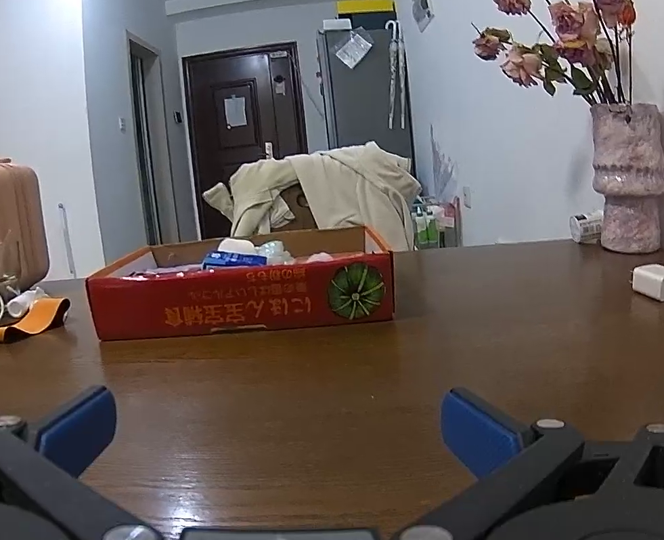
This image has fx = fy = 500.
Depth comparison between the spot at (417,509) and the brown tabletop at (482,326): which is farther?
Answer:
the brown tabletop at (482,326)
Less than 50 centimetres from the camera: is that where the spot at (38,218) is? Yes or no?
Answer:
no
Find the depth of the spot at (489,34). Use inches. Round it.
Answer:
roughly 34 inches
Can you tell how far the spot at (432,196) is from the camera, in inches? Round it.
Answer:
roughly 111 inches
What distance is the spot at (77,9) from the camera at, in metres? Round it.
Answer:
roughly 2.54 metres
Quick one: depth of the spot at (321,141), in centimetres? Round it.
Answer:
roughly 488 centimetres
